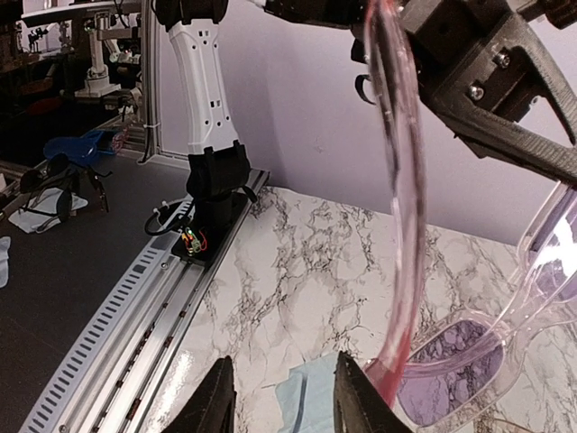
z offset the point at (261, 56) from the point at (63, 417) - 13.6 inches.
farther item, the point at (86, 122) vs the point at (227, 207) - The point at (86, 122).
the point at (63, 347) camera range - 11.8 inches.
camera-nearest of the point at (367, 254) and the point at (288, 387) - The point at (288, 387).
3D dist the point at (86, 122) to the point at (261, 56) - 86.5 inches.
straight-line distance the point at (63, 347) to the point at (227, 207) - 12.8 inches.
